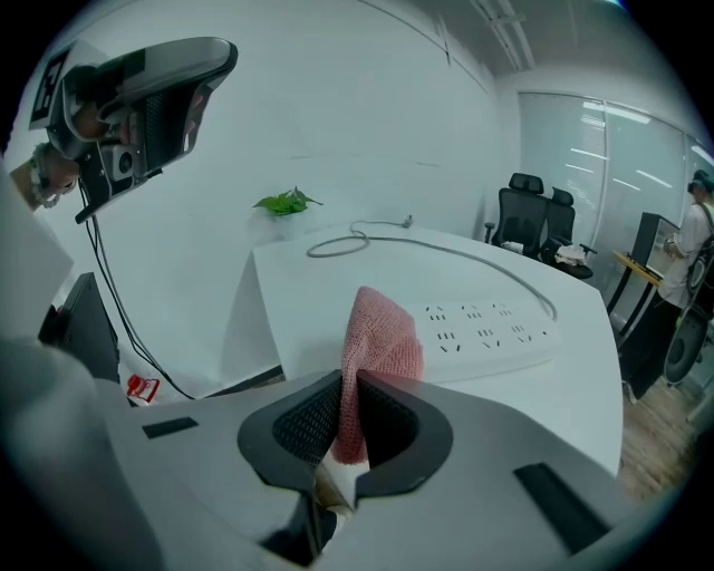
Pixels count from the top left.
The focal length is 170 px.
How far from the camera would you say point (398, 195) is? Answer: 89.0 centimeters
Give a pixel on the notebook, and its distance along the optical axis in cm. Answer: not in the image
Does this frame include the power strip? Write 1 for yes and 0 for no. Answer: 1
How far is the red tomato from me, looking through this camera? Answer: no red tomato in view
